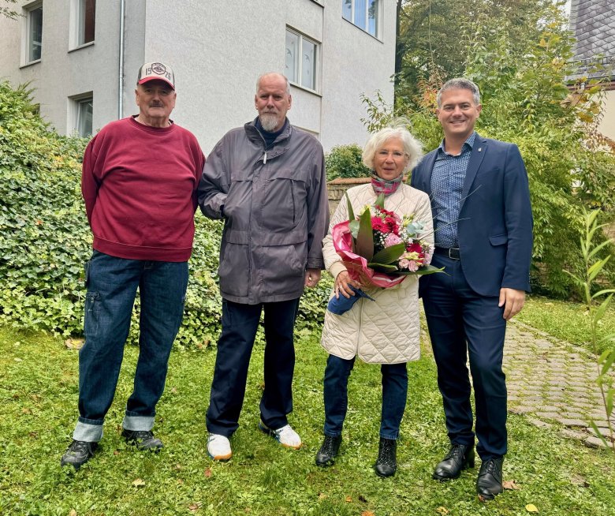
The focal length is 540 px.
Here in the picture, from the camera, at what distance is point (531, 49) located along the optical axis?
1003cm

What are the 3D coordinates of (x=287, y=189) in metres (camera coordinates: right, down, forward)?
(-0.12, -0.41, 3.22)

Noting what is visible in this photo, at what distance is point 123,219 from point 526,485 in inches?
109

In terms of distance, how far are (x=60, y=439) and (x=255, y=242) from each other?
1.68m

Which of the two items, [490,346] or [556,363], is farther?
[556,363]

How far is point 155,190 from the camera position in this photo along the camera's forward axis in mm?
3012

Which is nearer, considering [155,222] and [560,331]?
[155,222]

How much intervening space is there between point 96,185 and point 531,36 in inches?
1024

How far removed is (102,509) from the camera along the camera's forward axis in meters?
2.67

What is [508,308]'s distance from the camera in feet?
9.57

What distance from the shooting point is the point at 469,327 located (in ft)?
9.90

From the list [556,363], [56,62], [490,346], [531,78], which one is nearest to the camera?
[490,346]

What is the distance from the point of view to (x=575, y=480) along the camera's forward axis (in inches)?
129

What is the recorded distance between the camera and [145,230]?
2988 mm

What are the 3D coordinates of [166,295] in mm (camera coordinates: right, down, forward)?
(-826, 220, 3164)

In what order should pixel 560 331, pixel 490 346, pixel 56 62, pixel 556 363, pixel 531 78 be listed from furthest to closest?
1. pixel 56 62
2. pixel 531 78
3. pixel 560 331
4. pixel 556 363
5. pixel 490 346

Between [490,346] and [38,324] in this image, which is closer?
[490,346]

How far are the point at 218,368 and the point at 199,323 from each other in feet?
7.84

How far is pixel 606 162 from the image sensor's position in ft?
31.9

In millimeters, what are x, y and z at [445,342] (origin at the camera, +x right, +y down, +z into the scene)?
(813, 496, 3184)

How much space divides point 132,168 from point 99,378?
1.19 m

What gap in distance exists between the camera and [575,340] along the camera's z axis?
7172 millimetres

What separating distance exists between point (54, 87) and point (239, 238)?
41.6 feet
